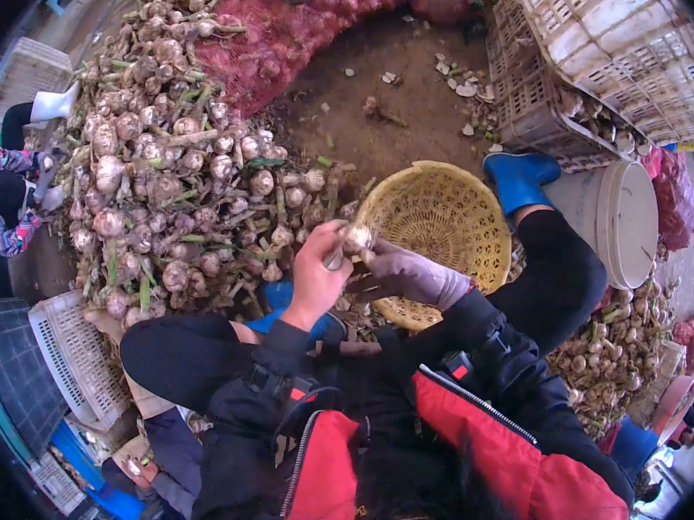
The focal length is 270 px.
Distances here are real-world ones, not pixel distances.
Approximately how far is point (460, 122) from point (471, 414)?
68.3cm

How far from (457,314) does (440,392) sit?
0.132 meters

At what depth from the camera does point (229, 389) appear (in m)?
0.288

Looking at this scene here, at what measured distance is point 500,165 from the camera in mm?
528

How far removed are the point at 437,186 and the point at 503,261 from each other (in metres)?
0.235

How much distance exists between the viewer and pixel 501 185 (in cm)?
49.7

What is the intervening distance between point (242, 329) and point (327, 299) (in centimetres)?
19.5

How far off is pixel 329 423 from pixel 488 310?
0.754ft

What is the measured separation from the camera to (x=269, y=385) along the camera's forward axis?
0.960 ft

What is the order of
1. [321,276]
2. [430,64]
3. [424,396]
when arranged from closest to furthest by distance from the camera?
[424,396] < [321,276] < [430,64]

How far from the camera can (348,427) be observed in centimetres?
21.8

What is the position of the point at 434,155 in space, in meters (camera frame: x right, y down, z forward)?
(0.225, -0.269, 0.624)

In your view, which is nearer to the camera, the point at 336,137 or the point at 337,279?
the point at 337,279

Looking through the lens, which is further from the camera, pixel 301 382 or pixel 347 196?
pixel 347 196

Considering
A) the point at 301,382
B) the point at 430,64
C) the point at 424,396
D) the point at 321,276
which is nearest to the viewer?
the point at 424,396

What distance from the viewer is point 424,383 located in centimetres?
25.0

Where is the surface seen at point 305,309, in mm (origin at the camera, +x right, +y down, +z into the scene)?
(-52, 62, 325)

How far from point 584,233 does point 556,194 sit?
15.7 cm

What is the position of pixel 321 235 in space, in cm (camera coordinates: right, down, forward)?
(-3.2, -3.2, 33.7)

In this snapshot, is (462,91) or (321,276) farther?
(462,91)

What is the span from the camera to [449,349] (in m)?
0.336

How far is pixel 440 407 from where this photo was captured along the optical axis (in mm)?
208

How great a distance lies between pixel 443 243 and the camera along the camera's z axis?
24.63 inches
